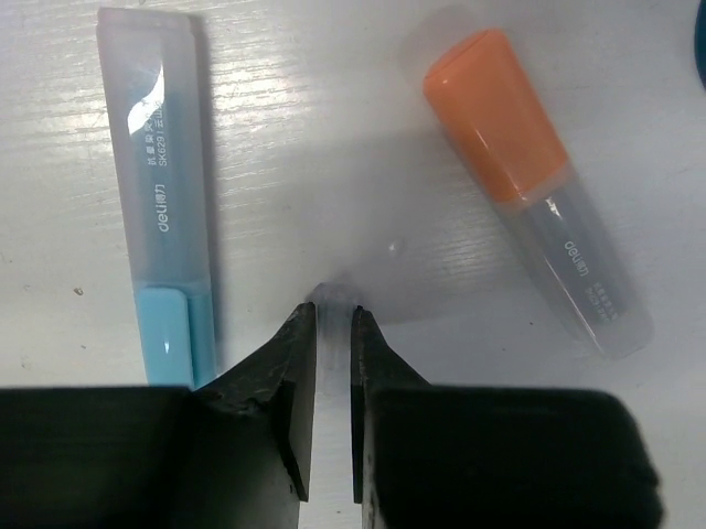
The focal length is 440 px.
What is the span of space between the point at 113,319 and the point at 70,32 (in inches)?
3.47

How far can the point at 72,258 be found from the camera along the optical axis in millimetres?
140

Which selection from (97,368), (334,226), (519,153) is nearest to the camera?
(519,153)

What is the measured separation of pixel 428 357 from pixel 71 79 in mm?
142

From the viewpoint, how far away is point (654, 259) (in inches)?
5.74

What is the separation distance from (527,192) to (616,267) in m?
0.054

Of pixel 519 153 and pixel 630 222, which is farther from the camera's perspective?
pixel 630 222

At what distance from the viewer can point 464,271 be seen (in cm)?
14.6

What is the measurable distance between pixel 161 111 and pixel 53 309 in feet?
0.275

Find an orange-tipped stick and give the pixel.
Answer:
(528, 176)

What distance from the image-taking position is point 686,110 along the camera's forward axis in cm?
12.6

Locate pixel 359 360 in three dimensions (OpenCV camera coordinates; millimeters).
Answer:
(1, 20, 95)

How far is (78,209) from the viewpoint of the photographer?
5.24 inches

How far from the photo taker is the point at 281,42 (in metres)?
0.116

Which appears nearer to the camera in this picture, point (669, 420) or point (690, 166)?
point (690, 166)

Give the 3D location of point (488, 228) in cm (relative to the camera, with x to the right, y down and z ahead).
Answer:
(4.4, -1.3, 14.0)

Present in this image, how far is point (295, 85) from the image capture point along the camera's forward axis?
12.0 cm

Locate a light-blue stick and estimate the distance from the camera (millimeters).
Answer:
(156,189), 118 millimeters

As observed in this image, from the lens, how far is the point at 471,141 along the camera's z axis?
0.370 feet
